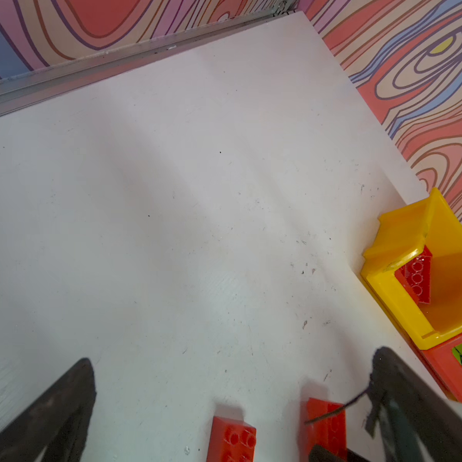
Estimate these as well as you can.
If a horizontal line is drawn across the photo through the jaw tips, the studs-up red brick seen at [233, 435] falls below it.
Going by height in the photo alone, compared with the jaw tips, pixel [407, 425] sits lower.
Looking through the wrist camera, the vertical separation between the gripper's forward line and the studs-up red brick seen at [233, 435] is 141 mm down.
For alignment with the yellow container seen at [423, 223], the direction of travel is right.
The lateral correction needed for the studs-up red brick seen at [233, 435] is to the right.
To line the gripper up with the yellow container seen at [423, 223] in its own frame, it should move 280 mm right and 61 mm down.
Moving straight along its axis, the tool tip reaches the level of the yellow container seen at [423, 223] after 238 mm.
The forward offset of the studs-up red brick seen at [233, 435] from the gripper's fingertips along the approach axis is 51 mm.
